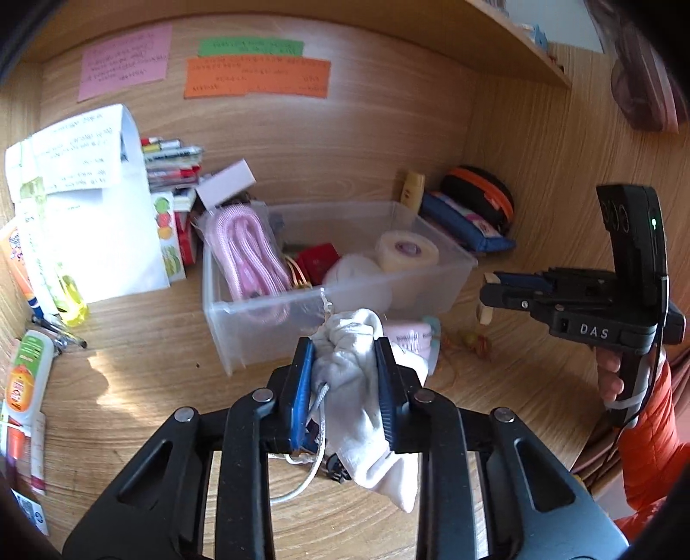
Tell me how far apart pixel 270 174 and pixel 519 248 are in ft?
1.493

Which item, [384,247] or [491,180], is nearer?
[384,247]

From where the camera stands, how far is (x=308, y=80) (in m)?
0.308

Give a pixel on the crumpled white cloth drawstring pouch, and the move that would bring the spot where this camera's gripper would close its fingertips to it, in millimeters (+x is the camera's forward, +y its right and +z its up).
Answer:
(357, 387), offset (-23, 5, -12)

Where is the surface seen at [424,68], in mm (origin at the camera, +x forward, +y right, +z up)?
(350, 143, 379)

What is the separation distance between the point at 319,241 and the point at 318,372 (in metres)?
0.259

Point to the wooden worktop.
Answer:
[129,387]

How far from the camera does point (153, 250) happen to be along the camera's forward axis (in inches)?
9.41

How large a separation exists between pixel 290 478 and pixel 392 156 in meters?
0.489

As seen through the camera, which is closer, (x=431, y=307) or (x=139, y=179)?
(x=139, y=179)

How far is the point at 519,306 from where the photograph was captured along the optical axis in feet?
0.525

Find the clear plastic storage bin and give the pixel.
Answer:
(258,318)

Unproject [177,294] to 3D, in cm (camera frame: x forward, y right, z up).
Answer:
(26.4, -19.5, -1.8)

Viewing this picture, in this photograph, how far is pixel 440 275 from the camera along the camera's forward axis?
23.9 cm

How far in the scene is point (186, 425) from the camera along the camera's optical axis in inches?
2.30

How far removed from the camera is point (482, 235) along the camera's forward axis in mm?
376

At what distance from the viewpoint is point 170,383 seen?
0.578 ft

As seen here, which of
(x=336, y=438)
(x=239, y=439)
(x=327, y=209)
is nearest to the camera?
(x=239, y=439)

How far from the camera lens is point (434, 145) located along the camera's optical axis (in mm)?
463

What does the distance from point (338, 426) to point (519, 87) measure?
0.573 m
